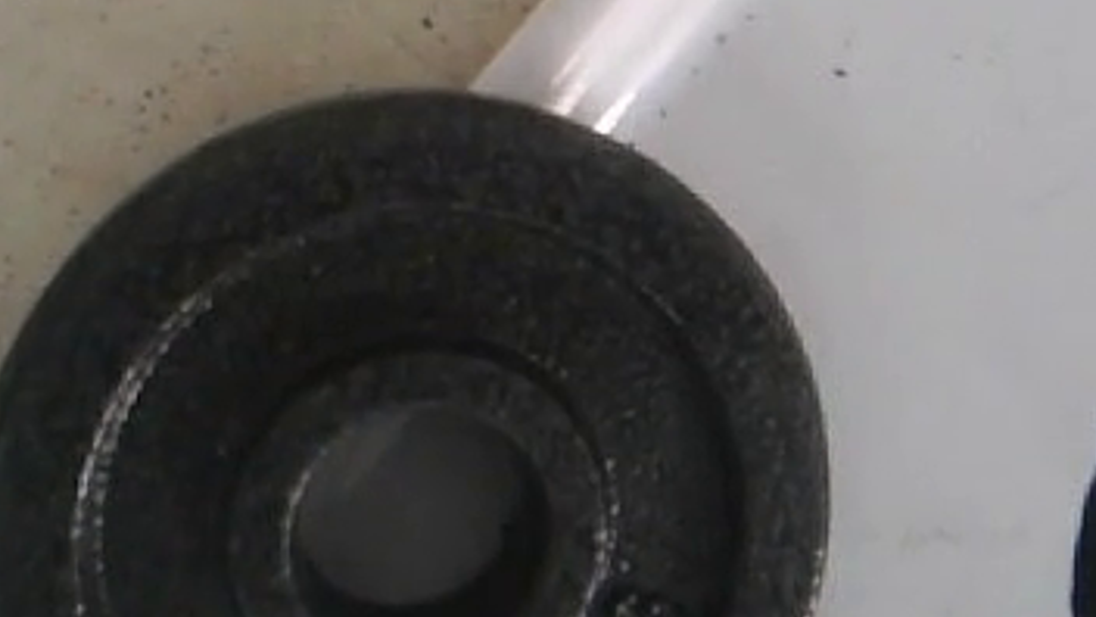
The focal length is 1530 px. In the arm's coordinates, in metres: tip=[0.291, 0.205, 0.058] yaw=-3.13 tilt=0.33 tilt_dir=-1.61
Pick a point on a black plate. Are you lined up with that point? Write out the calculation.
Black plate: at (409, 515)
Spot straight below the gripper: (442, 389)
Gap right in the picture ≈ -0.003 m
Gap up in the picture ≈ -0.018 m
Picture right, in the arm's axes = (cos(yaw), sin(yaw)) = (cos(-3.13), sin(-3.13)) = (-1.000, -0.012)
Picture up, in the arm's axes = (-sin(yaw), cos(yaw)) = (0.012, -1.000)
Move = gap right · picture right + gap up · picture up = -0.003 · (-1.000, -0.012) + (-0.018) · (0.012, -1.000) = (0.003, 0.018) m
New position = tip + move = (0.291, 0.205) + (0.003, 0.018) = (0.294, 0.223) m
Distance to move = √(0.003² + 0.018²) = 0.018 m
Lined up (within 0.02 m)? 0.018 < 0.02, so yes
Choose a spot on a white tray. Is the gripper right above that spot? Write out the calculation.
White tray: at (1091, 29)
Spot straight below the gripper: (442, 389)
Gap right in the picture ≈ 0.078 m
Gap up in the picture ≈ 0.039 m
Picture right, in the arm's axes = (cos(yaw), sin(yaw)) = (cos(-3.13), sin(-3.13)) = (-1.000, -0.012)
Picture up, in the arm's axes = (-sin(yaw), cos(yaw)) = (0.012, -1.000)
Move = gap right · picture right + gap up · picture up = 0.078 · (-1.000, -0.012) + 0.039 · (0.012, -1.000) = (-0.078, -0.040) m
New position = tip + move = (0.291, 0.205) + (-0.078, -0.040) = (0.213, 0.165) m
Distance to move = √((-0.078)² + (-0.040)²) = 0.088 m
Lined up (within 0.02 m)? 0.088 ≥ 0.02, so no
